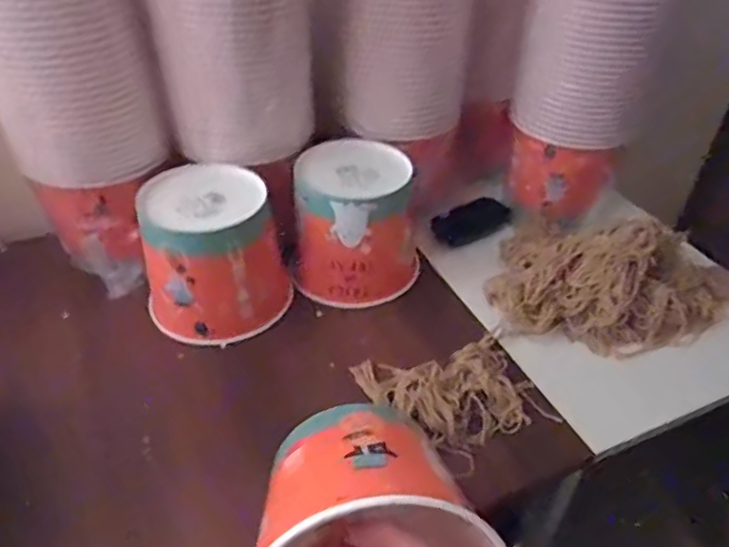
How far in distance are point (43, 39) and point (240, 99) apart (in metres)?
0.18

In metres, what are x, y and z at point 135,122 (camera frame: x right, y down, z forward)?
(-0.240, -0.156, 0.663)

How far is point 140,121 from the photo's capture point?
2.176ft

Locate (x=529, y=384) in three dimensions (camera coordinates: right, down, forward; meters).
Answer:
(0.175, 0.118, 0.628)

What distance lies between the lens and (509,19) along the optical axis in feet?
2.47

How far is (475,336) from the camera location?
2.379 ft

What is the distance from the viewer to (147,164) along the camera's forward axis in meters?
0.69

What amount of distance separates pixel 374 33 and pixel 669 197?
0.46 m

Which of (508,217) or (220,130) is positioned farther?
(508,217)

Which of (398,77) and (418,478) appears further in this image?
(398,77)

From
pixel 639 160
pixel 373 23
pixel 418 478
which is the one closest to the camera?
pixel 418 478

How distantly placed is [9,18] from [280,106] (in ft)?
0.85

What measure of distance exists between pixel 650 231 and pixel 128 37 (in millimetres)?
605

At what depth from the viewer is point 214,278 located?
643 millimetres

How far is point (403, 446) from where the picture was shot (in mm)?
394

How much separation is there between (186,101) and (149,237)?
0.16m

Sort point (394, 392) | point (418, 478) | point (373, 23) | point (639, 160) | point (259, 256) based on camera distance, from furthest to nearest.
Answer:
point (639, 160), point (373, 23), point (259, 256), point (394, 392), point (418, 478)

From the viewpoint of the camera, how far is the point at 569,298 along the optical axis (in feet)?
2.25

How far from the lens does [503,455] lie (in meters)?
0.59

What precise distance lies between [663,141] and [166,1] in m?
0.61

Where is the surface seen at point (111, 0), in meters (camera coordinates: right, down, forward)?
(-0.229, -0.245, 0.585)

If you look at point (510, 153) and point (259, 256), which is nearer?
point (259, 256)

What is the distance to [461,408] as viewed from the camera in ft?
1.96
